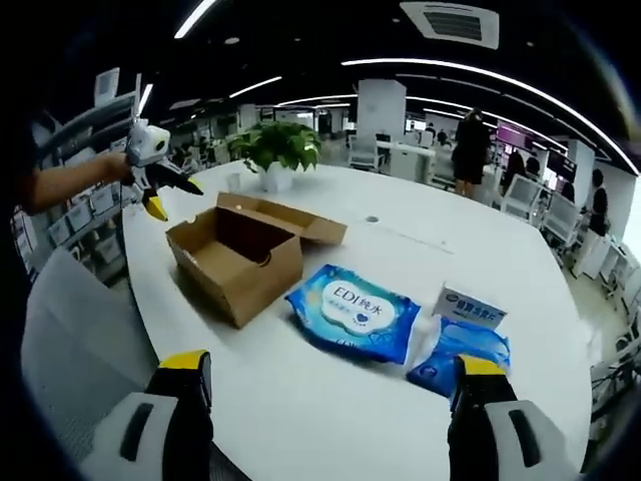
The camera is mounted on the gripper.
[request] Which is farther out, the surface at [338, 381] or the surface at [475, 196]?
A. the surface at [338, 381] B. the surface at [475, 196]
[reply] B
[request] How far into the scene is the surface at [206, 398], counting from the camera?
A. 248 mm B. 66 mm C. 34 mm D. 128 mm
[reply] B
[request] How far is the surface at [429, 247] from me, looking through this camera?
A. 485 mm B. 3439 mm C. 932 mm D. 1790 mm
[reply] A
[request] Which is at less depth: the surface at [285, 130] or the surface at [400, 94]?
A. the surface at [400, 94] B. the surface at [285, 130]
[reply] B
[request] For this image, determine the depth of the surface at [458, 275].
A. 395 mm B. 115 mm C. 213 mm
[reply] A
